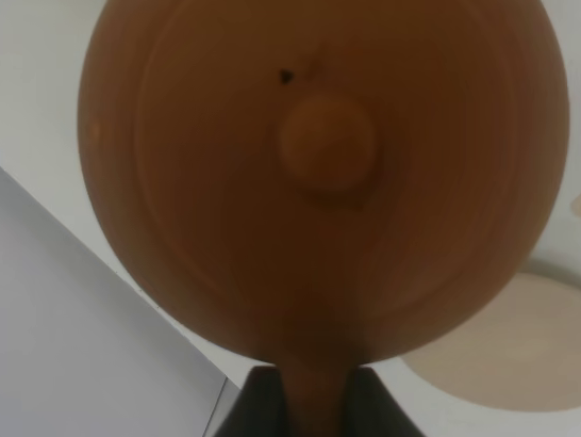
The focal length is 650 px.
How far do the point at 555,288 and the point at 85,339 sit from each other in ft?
0.724

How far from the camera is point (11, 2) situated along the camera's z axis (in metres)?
0.233

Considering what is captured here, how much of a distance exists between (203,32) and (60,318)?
23.9 cm

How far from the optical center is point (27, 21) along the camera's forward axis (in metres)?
0.237

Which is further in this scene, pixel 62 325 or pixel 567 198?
pixel 62 325

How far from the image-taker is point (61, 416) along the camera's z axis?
323 millimetres

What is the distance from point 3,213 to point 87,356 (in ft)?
0.268

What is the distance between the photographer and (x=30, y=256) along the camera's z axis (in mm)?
310

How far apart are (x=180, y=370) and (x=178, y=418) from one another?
26 millimetres

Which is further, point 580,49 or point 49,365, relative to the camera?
point 49,365

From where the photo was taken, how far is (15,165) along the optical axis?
28.8 cm

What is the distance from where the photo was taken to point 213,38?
118 millimetres

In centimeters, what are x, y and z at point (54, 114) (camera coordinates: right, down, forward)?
(-9.6, -4.2, 26.5)

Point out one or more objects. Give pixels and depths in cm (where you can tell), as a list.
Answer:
- teapot (321, 157)
- plate (534, 344): 27.0 cm

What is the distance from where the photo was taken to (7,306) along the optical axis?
309mm

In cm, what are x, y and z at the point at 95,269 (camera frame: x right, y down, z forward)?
(-9.7, 2.5, 32.3)

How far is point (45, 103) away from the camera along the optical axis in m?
0.262

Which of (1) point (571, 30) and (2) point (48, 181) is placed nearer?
(1) point (571, 30)
